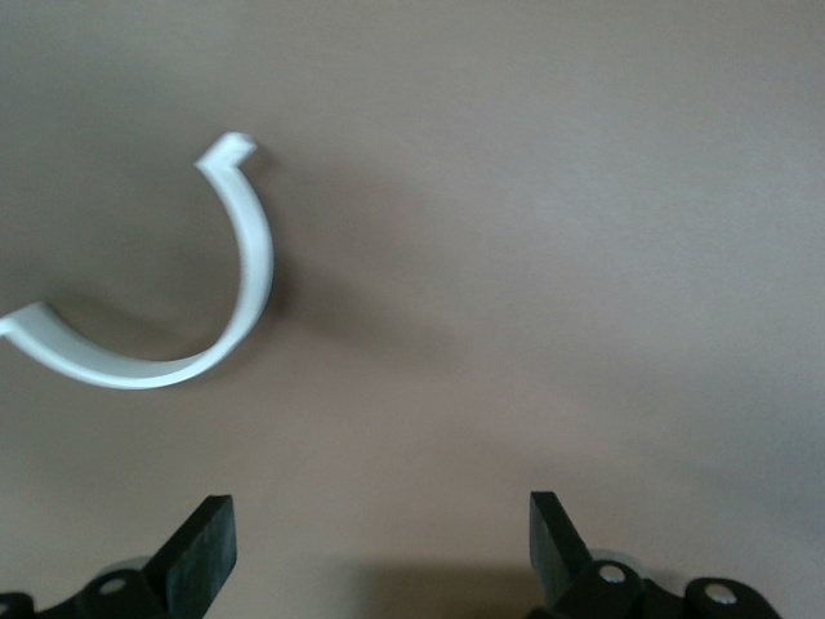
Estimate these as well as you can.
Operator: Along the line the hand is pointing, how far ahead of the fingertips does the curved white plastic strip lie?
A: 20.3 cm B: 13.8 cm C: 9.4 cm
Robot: B
